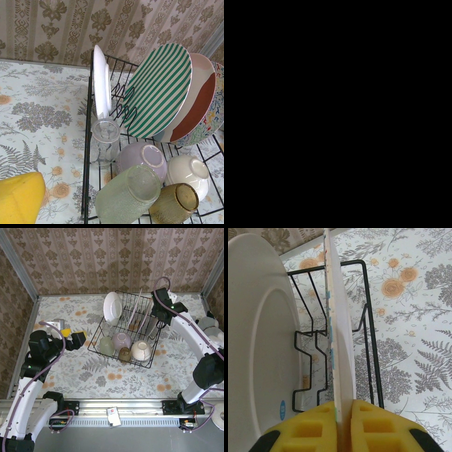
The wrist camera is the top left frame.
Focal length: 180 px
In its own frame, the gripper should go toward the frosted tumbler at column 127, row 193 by 0.7 cm to the left and 13.7 cm down.
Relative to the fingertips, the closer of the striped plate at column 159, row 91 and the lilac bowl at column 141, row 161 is the lilac bowl.
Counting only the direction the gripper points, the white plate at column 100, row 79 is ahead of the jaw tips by 28.1 cm.
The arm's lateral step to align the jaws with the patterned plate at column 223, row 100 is 21.9 cm to the right.
